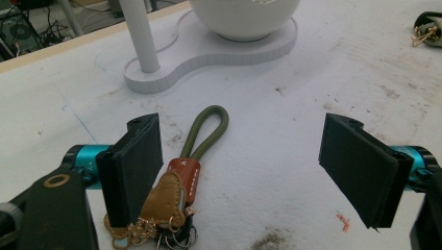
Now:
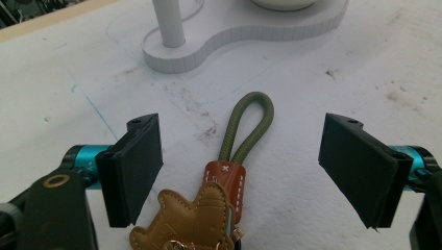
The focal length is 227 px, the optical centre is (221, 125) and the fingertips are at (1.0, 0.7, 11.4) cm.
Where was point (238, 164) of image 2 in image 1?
[195, 160]
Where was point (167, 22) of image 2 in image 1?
[144, 52]
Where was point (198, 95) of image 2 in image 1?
[169, 110]
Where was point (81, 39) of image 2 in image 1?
[73, 67]
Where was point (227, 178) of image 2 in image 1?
[185, 170]
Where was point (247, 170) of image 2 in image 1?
[202, 165]
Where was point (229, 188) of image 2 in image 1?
[186, 178]
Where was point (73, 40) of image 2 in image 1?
[66, 68]
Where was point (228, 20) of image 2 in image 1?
[197, 50]
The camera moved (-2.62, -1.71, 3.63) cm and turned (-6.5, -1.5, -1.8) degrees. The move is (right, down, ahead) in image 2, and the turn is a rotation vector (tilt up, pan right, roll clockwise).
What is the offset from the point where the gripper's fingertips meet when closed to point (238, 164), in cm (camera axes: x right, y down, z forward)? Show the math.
Match in image 1: (195, 160)
Lens distortion: small
With the camera's turn undone = (195, 160) rotated by (6.5, 1.5, 1.8) degrees = (201, 133)
Shift in x = 201 - 238 = -37 px
Pixels from centre = 201 - 221 = -20 px
Depth = (focal length * move right - pixels from centre * move ahead) / shift = (227 * (-2.62) - (-20) * 3.63) / (-37) = (-594.74 - (-72.6)) / (-37) = -522.14 / (-37) = 14.1 cm
Right of the camera = (x - centre x) * depth / focal length = (238 - 221) * 14.1 / 227 = 1.1 cm
Down from the camera = (y - centre y) * depth / focal length = (164 - 125) * 14.1 / 227 = 2.4 cm
From the fingertips = (right, down, depth) - fingertips = (1.1, 2.4, 14.1) - (1.0, 0.7, 11.4) = (0.1, 1.7, 2.7) cm
If I closed now, would that point be between the fingertips? no
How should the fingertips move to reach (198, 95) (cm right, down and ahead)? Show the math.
Match in image 1: (169, 110)
Lens distortion: small
With the camera's turn undone = (169, 110) rotated by (6.5, 1.5, 1.8) degrees = (175, 82)
Shift in x = 175 - 198 = -23 px
Pixels from centre = 175 - 221 = -46 px
Depth = (focal length * move right - pixels from centre * move ahead) / shift = (227 * (-2.62) - (-46) * 3.63) / (-23) = (-594.74 - (-166.98)) / (-23) = -427.76 / (-23) = 18.6 cm
Right of the camera = (x - centre x) * depth / focal length = (198 - 221) * 18.6 / 227 = -1.9 cm
Down from the camera = (y - centre y) * depth / focal length = (95 - 125) * 18.6 / 227 = -2.5 cm
From the fingertips = (right, down, depth) - fingertips = (-1.9, -2.5, 18.6) - (1.0, 0.7, 11.4) = (-2.9, -3.2, 7.2) cm
If I closed now, would that point be between the fingertips? no
